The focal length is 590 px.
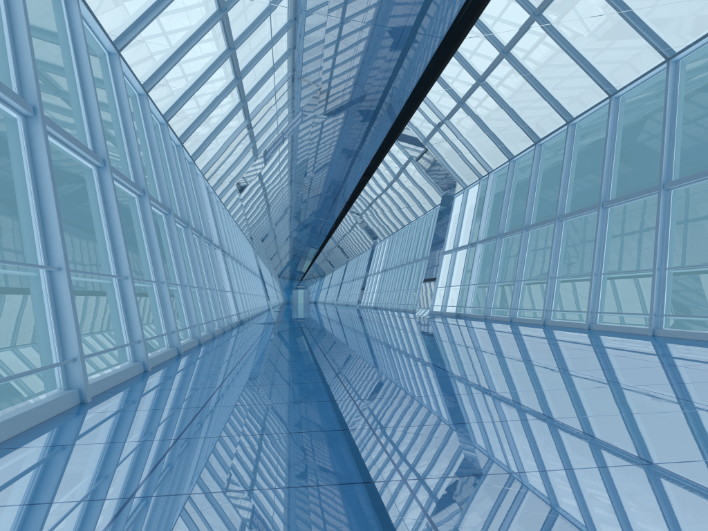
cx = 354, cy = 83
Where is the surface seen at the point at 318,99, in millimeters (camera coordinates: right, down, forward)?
(-602, 273, 9900)

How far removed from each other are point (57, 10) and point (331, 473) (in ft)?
121

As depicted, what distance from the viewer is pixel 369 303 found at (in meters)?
36.4

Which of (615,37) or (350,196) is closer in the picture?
(615,37)

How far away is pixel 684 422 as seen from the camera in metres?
3.05

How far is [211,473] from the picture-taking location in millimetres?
2400

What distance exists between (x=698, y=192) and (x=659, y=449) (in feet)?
132

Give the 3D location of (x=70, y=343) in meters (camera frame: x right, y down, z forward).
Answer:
(-2.12, 1.95, 4.38)

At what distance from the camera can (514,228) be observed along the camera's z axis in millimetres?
34590

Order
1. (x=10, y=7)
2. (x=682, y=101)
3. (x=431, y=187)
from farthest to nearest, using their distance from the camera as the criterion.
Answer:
(x=682, y=101) > (x=431, y=187) > (x=10, y=7)

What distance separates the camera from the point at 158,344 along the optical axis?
60.0ft

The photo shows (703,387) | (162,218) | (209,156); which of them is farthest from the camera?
(162,218)

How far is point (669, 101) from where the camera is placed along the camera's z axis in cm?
1011

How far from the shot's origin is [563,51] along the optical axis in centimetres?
849

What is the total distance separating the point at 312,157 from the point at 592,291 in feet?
21.7

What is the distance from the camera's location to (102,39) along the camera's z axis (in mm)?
8838

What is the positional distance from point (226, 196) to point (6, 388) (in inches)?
522

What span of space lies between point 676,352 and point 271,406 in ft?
15.6

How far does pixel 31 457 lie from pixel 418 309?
61.3 ft

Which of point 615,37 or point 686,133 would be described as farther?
point 686,133

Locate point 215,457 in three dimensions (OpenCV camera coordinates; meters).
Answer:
(-0.63, 1.69, 2.64)

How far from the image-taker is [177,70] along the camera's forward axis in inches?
384

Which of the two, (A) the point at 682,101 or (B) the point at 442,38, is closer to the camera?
(B) the point at 442,38
